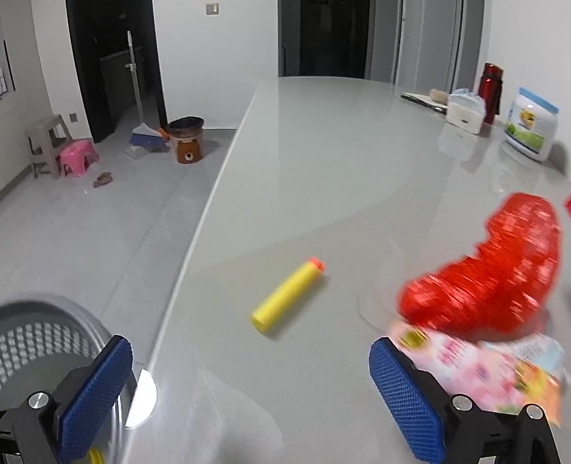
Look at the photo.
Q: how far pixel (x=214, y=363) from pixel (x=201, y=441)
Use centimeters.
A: roughly 5.1 centimetres
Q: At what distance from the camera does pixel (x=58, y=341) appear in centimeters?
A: roughly 23.9 centimetres
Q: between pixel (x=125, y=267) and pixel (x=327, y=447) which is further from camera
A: pixel (x=125, y=267)
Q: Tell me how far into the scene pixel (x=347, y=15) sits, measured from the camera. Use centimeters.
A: roughly 266.8 centimetres
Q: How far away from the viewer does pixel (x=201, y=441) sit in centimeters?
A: roughly 12.8 centimetres
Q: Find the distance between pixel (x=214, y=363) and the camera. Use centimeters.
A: roughly 16.7 centimetres
